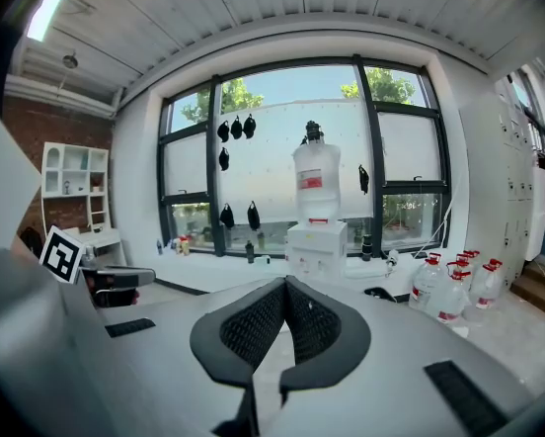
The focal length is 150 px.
Depth of the dispenser seen at (x=315, y=234) from the viewer? A rough figure will do. Say it as you would aloud.
Seventy-six centimetres
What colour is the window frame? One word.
Black
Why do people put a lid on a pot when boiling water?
A lid traps heat, so the water boils faster and uses less energy.
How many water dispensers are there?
Just one.
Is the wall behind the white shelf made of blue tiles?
No, it's reddish-brown brick.
